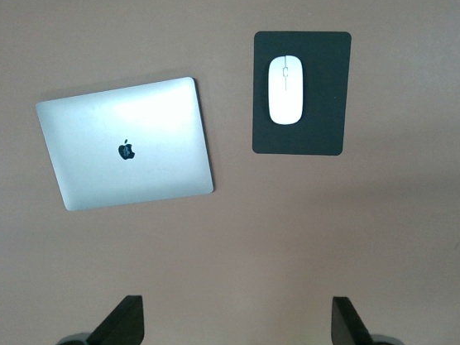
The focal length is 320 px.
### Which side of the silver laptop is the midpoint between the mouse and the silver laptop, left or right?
Right

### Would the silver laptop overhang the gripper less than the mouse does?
No

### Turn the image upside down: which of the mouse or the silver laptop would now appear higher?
The silver laptop

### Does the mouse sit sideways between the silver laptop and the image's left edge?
No

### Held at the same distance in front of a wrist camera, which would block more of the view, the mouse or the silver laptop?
The silver laptop

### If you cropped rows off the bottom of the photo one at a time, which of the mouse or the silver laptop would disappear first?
The silver laptop

